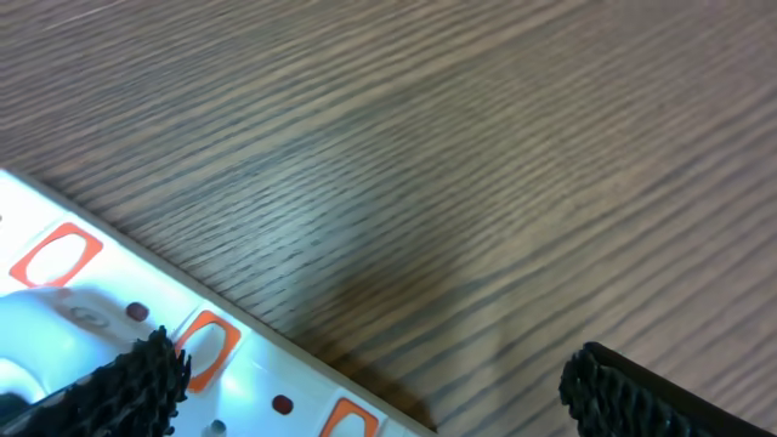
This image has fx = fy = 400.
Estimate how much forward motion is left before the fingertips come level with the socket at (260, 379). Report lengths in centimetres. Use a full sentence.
To be level with the socket at (260, 379), the gripper must still advance 1.9 cm.
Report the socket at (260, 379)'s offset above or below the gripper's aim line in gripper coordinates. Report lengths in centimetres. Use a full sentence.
The TCP, moving up or down in gripper coordinates to center on the socket at (260, 379), needs to go 2.7 cm down.
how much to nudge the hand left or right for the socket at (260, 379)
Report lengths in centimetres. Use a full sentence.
The lateral shift required before the jaws line up with the socket at (260, 379) is 3.9 cm left.
